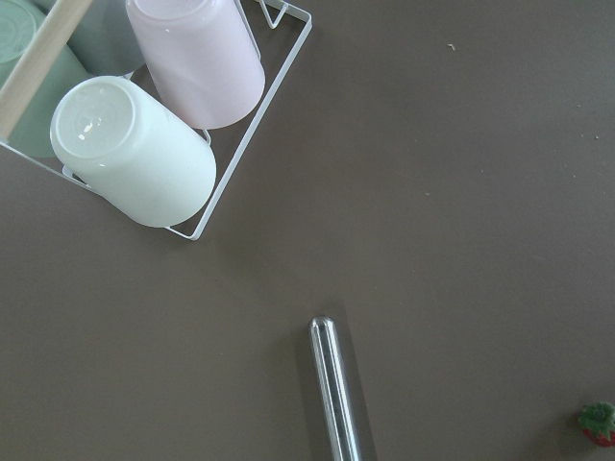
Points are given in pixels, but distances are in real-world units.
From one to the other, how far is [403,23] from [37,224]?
0.37 meters

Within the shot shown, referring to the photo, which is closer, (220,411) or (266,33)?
(220,411)

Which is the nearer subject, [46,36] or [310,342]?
[46,36]

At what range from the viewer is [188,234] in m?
0.39

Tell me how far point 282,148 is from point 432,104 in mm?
138

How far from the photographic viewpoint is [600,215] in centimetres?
37.6

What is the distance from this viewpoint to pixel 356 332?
1.213ft

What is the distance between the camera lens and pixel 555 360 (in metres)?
0.36

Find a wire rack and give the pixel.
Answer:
(243, 143)

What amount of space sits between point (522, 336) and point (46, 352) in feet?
1.30

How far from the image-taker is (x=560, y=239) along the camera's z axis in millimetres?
375

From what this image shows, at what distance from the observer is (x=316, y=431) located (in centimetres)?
36.0

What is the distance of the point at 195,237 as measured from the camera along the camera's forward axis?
383 millimetres

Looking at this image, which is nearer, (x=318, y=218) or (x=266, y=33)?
(x=318, y=218)

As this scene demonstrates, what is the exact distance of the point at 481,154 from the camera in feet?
1.27

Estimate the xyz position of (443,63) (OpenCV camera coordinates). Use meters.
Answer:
(0.121, -0.152, 0.401)

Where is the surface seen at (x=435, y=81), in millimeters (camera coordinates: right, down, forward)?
(114, -136, 398)

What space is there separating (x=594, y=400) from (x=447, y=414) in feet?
0.39
